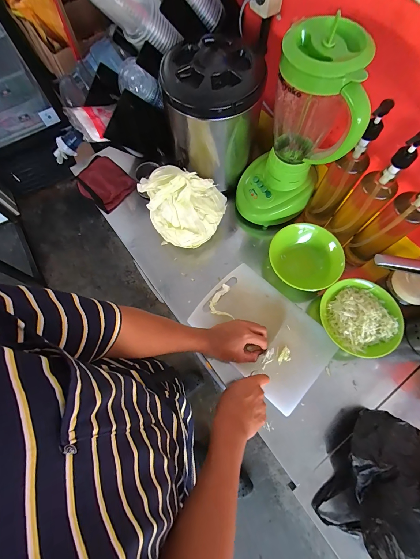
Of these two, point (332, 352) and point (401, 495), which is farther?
point (332, 352)

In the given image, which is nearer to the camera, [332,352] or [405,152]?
[405,152]

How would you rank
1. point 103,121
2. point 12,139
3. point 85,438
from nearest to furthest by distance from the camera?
point 85,438 → point 103,121 → point 12,139

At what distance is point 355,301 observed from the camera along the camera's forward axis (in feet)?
1.87

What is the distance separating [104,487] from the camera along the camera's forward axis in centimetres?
22.7

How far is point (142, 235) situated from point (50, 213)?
1194mm

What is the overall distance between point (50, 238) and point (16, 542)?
170.6 cm

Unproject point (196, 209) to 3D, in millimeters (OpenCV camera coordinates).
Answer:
(-31, -162, 590)

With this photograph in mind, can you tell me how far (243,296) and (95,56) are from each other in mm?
849

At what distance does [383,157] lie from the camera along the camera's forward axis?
51.7 centimetres

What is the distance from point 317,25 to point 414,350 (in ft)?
2.21

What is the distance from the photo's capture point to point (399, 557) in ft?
1.25

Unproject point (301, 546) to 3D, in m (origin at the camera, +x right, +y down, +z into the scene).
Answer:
(0.375, 1.098, 1.046)

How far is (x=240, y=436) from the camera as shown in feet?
1.37

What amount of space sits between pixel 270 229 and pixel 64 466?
0.65 meters

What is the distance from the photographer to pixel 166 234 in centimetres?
62.2

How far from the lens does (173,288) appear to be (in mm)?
642

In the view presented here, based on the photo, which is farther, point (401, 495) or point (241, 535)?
point (241, 535)

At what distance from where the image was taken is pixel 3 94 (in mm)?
1209

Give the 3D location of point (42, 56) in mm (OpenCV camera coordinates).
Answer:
(-702, -934, 1064)

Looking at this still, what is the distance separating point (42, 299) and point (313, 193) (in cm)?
62.2

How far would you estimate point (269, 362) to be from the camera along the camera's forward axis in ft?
1.88

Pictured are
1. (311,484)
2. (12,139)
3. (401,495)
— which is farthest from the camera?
(12,139)
